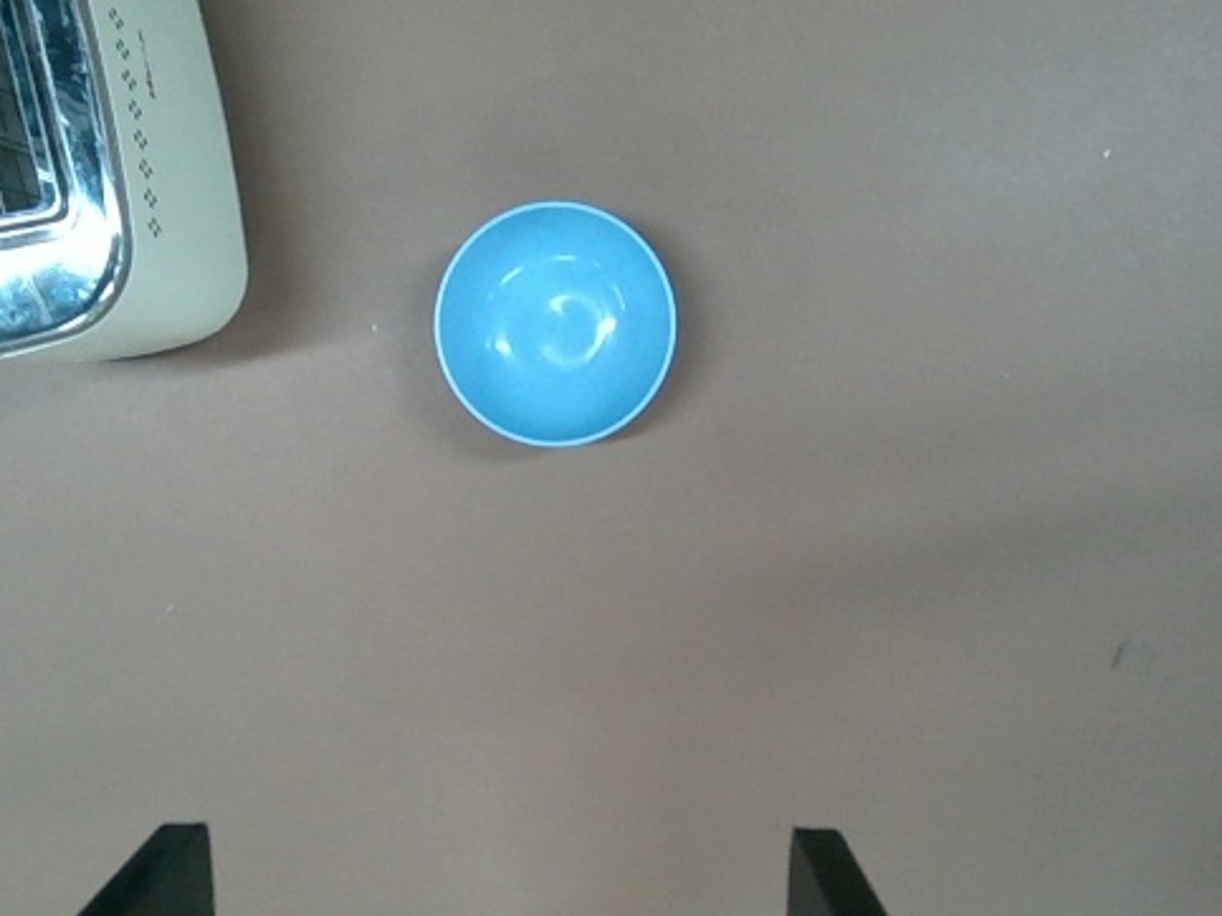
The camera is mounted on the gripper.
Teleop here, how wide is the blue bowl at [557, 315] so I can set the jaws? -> approx. 0.136 metres
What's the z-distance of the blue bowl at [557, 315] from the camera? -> approx. 0.579 metres
